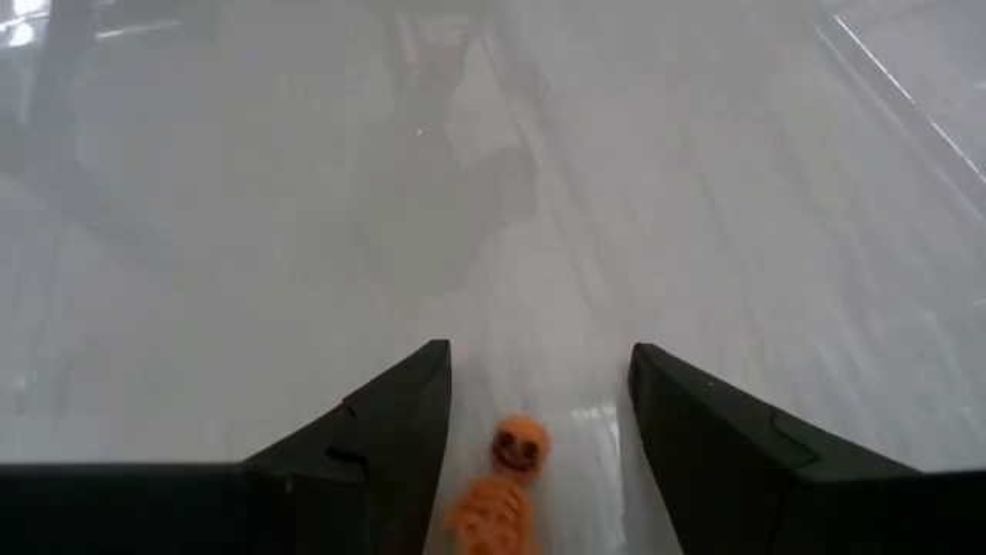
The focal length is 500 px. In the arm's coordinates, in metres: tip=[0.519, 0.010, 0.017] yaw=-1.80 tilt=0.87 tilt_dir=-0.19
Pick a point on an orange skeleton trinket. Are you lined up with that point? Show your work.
Orange skeleton trinket: pixel (496, 492)
Spot straight below the gripper: (549, 364)
Error right in the picture ≈ -0.010 m
Error up in the picture ≈ -0.026 m
Picture right, in the arm's axes = (cos(yaw), sin(yaw)) = (cos(-1.80), sin(-1.80)) = (-0.227, -0.974)
Picture up, in the arm's axes = (-sin(yaw), cos(yaw)) = (0.974, -0.227)
Move = error right × picture right + error up × picture up = -0.010 × (-0.227, -0.974) + (-0.026) × (0.974, -0.227) = (-0.023, 0.016) m
Goal = tip + move = (0.519, 0.010) + (-0.023, 0.016) = (0.496, 0.026) m
Distance to move = √((-0.023)² + 0.016²) = 0.028 m
Lined up (within 0.02 m)? 0.028 ≥ 0.02, so no
